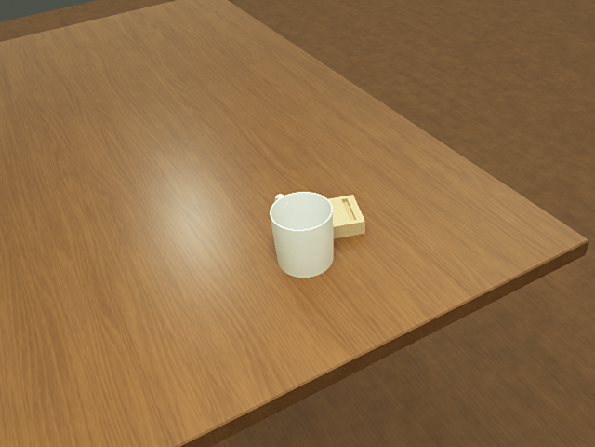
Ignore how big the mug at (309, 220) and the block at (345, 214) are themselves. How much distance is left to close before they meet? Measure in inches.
0.5
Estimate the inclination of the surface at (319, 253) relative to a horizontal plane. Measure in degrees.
88
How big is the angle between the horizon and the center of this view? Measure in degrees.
39
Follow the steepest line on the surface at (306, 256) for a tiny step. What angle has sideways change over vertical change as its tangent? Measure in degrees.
2
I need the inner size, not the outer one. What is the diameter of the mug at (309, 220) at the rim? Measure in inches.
3.1
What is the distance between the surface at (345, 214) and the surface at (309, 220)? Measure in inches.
2.3
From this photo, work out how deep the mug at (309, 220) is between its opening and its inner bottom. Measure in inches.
3.0
